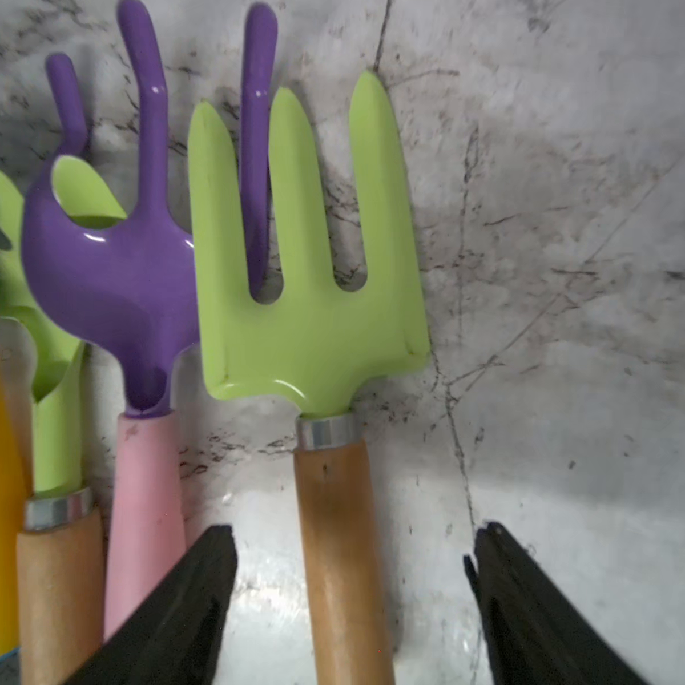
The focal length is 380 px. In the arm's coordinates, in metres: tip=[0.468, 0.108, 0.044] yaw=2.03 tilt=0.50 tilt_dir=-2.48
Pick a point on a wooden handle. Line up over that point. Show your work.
Wooden handle: at (351, 638)
Spot straight below the gripper: (361, 526)
Gap right in the image ~ -0.002 m
Gap up in the image ~ -0.029 m
Image right, in the arm's axes = (cos(yaw), sin(yaw)) = (cos(2.03), sin(2.03)) = (-0.443, 0.896)
Image up, in the arm's axes = (-sin(yaw), cos(yaw)) = (-0.896, -0.443)
Move = gap right * image right + gap up * image up = -0.002 * (-0.443, 0.896) + (-0.029) * (-0.896, -0.443) = (0.027, 0.011) m
Target = tip + move = (0.468, 0.108) + (0.027, 0.011) = (0.495, 0.119) m
Distance to move = sqrt(0.027**2 + 0.011**2) = 0.029 m
Lined up to begin with (within 0.02 m)? 0.029 >= 0.02, so no
